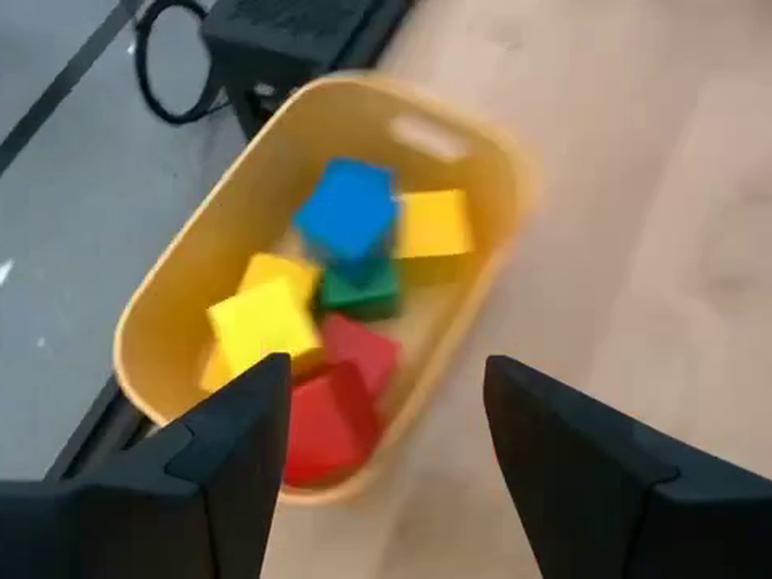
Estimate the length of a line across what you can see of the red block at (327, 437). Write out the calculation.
Real size ≈ 3.0 cm
Edge pixels: (308, 380), (339, 473)
Size in the image = √((339 − 308)² + (473 − 380)²) = 98 px
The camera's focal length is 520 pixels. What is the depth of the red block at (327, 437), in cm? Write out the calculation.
Depth = focal length × real size ÷ size in the image = 520 × 3.0 ÷ 98 = 15.9 cm
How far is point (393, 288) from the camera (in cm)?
20.3
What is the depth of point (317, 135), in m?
0.22
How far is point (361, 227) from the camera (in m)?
0.18
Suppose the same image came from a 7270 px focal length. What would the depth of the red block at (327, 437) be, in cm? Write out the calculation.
Depth = focal length × real size ÷ size in the image = 7270 × 3.0 ÷ 98 = 222.6 cm
